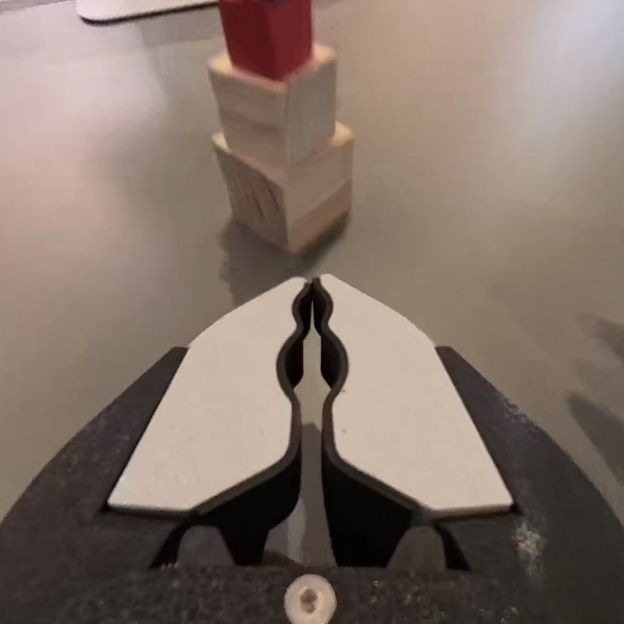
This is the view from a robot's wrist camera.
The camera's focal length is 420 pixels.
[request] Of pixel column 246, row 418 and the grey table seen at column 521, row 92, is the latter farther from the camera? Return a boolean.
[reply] true
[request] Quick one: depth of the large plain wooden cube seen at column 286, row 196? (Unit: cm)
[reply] 19.5 centimeters
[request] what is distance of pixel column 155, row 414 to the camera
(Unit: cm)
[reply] 7.9 centimeters
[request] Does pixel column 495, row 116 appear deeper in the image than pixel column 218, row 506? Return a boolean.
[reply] true
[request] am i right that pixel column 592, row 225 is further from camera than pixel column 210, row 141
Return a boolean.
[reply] false
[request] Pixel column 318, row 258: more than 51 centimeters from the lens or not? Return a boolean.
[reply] false
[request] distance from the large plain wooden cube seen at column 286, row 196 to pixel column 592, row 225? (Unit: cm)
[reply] 17.3 centimeters
